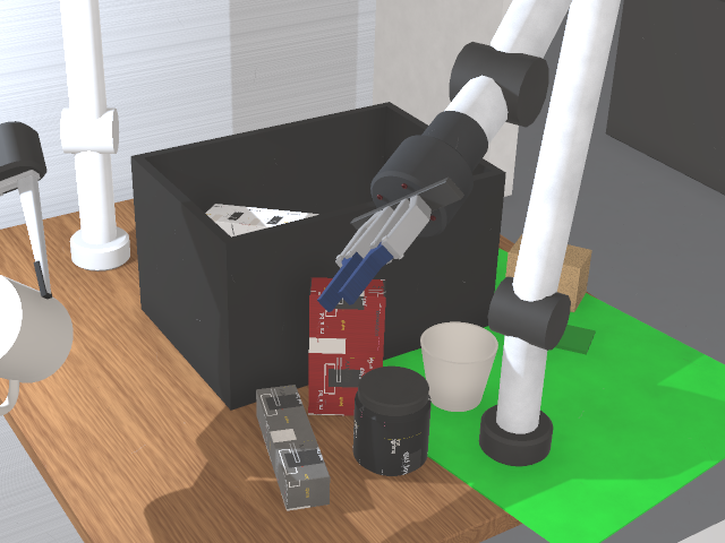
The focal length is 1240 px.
What's the camera depth reading for the box near (292, 448) (metres)?
1.32 metres

The box near (292, 448) is how far from the point at (264, 339) (metres)?
0.15 metres

Calculate the distance from the mug near (0, 333) to the jar near (392, 421). (in metres)
0.42 metres

Figure out the depth difference between the point at (93, 8) and the closer jar near (392, 421)
(in metres)
0.25 metres

Depth reading at the mug near (0, 333) (metres)?
1.11 metres

